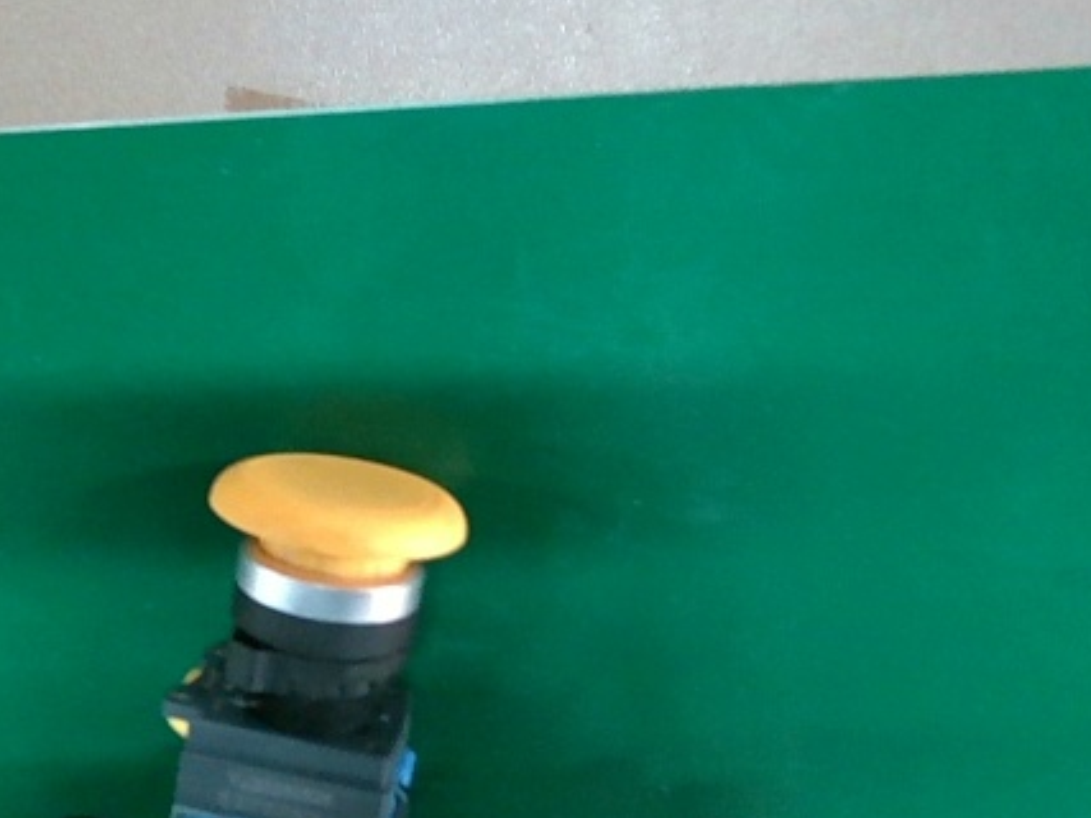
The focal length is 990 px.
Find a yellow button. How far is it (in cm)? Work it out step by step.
Pixel: (353, 522)
Edge pixels: (209, 493), (460, 544)
Apparent span = √((460 - 209)² + (544 - 493)²) = 256 px
Physical span ≈ 3.9 cm
Depth = focal length × physical span / apparent span = 990 × 3.9 / 256 = 15.1 cm
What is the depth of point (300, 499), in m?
0.145
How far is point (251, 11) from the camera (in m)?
0.214
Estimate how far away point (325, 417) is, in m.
0.162
